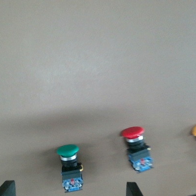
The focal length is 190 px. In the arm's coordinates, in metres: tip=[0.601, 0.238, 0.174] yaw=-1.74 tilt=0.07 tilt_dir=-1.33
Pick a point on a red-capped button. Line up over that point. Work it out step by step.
Red-capped button: pixel (137, 148)
Going straight down, the gripper lands at: (71, 141)
Gap right in the image ≈ 0.117 m
Gap up in the image ≈ -0.010 m
Image right, in the arm's axes = (cos(yaw), sin(yaw)) = (cos(-1.74), sin(-1.74)) = (-0.168, -0.986)
Image up, in the arm's axes = (-sin(yaw), cos(yaw)) = (0.986, -0.168)
Move = gap right × image right + gap up × image up = 0.117 × (-0.168, -0.986) + (-0.010) × (0.986, -0.168) = (-0.030, -0.114) m
Goal = tip + move = (0.601, 0.238) + (-0.030, -0.114) = (0.571, 0.124) m
Length of the move = √((-0.030)² + (-0.114)²) = 0.118 m
Lined up before the move (within 0.02 m)? 0.118 ≥ 0.02, so no
